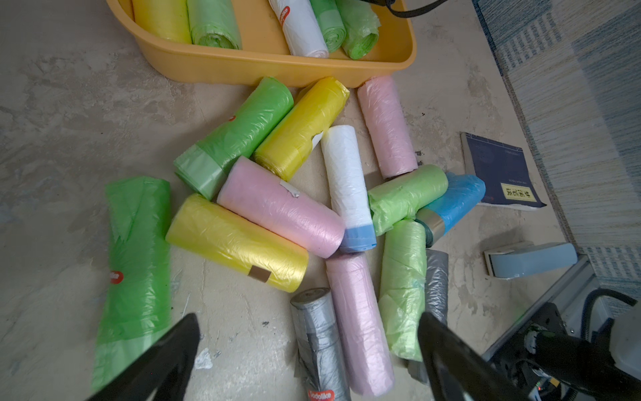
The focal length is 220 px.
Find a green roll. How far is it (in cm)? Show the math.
Location: (203, 166)
Edge pixels: (188, 185), (279, 82)
Size in the image = sqrt((279 - 188)^2 + (185 - 82)^2) = 137 px
Physical size ≈ 14.1 cm
Distance from the camera = focal length * physical size / size in the image = 220 * 14.1 / 137 = 22.6 cm
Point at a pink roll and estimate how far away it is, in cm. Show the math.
Location: (257, 195)
Edge pixels: (227, 178), (341, 241)
Size in the image = sqrt((341 - 227)^2 + (241 - 178)^2) = 130 px
Physical size ≈ 12.7 cm
Distance from the camera = focal length * physical size / size in the image = 220 * 12.7 / 130 = 21.5 cm
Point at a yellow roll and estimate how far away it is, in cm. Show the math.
Location: (208, 230)
Edge pixels: (175, 215), (306, 270)
Size in the image = sqrt((306 - 175)^2 + (270 - 215)^2) = 142 px
Physical size ≈ 12.5 cm
Distance from the camera = focal length * physical size / size in the image = 220 * 12.5 / 142 = 19.4 cm
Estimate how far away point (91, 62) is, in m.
0.223
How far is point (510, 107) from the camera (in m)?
0.516
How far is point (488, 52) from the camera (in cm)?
52.6
